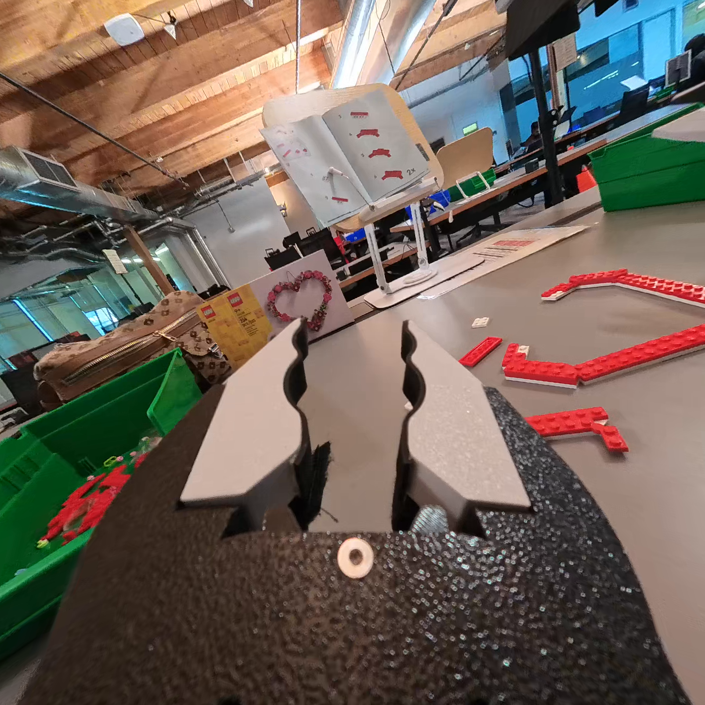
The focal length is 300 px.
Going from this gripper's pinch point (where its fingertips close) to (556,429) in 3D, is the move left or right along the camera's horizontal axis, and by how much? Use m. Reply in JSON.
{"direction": "right", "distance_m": 0.123}

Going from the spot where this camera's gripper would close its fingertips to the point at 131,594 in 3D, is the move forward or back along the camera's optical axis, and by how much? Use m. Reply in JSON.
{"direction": "back", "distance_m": 0.104}

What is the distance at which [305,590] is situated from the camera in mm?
46

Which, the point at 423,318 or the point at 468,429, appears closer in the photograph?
the point at 468,429

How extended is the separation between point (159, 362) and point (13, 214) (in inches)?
262.36

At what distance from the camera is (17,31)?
2308 millimetres

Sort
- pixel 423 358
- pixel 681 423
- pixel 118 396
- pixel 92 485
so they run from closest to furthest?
1. pixel 423 358
2. pixel 681 423
3. pixel 92 485
4. pixel 118 396

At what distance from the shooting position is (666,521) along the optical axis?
0.126 meters

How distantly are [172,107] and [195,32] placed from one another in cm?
132.9

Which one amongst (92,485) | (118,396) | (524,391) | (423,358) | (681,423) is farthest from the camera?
(118,396)

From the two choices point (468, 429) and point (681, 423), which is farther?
point (681, 423)

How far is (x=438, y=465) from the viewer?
69 mm

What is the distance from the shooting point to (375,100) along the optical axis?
1.700 feet

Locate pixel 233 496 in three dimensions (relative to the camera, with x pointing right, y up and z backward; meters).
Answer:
(-0.025, -0.030, -0.062)

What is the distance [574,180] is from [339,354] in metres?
2.524

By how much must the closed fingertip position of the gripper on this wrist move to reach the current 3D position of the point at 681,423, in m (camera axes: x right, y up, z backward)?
(0.176, -0.053, -0.006)

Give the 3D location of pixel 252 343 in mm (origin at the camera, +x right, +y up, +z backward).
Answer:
(-183, 16, -539)

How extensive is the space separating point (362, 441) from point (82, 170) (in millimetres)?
6332

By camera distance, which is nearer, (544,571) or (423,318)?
(544,571)

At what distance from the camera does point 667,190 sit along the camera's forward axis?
42.3 cm

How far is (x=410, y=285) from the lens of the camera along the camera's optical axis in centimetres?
59.5

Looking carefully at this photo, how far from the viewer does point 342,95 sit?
1.742ft

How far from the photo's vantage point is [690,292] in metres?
0.235

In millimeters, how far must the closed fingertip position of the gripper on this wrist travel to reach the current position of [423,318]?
306

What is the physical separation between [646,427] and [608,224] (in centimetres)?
45.2

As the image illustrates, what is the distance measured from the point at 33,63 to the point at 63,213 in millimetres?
3374

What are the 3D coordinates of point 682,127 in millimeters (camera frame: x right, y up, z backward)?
(250, 170, -224)
